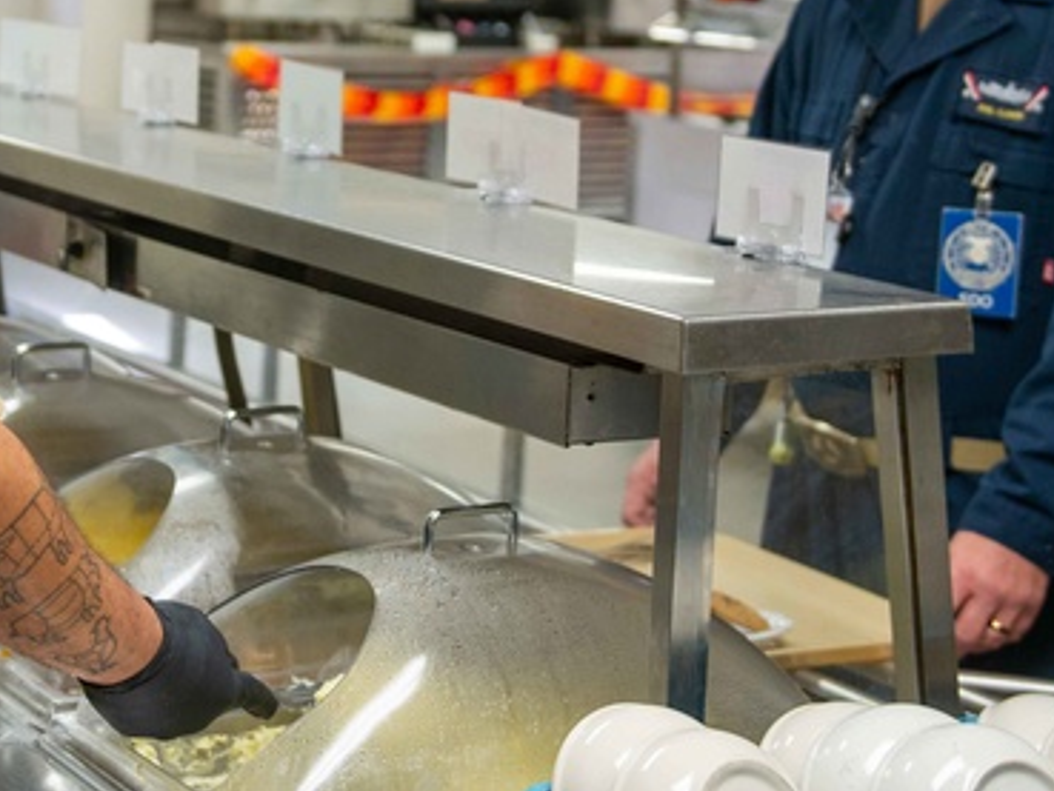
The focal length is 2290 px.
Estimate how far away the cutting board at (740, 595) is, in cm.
227.0
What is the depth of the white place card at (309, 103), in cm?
240.8
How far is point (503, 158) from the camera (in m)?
2.113
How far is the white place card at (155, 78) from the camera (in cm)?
271.9
